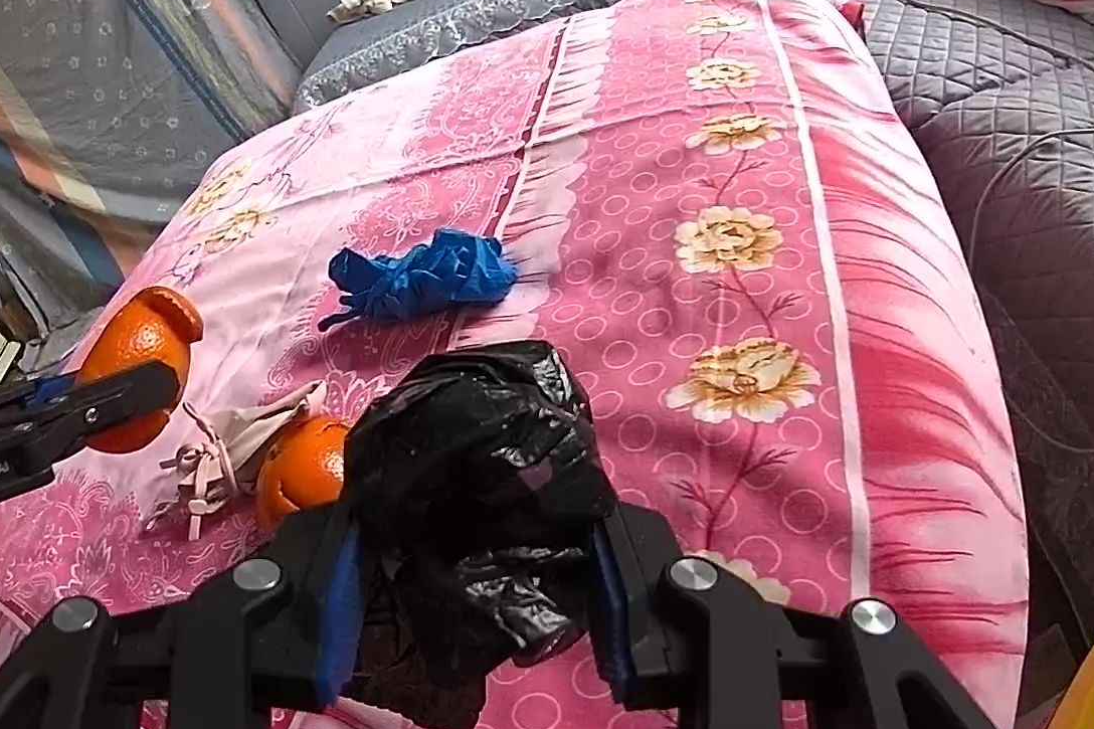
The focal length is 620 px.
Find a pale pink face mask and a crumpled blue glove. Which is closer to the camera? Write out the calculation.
Pale pink face mask: at (220, 462), depth ≈ 27.9 cm
Crumpled blue glove: at (421, 270), depth ≈ 31.3 cm
Compare the depths: 27.9 < 31.3
Closer to the camera: pale pink face mask
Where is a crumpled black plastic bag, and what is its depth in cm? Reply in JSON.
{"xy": [477, 481], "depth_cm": 9.4}
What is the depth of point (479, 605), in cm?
9.2
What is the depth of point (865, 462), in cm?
16.8
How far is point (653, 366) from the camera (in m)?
0.234
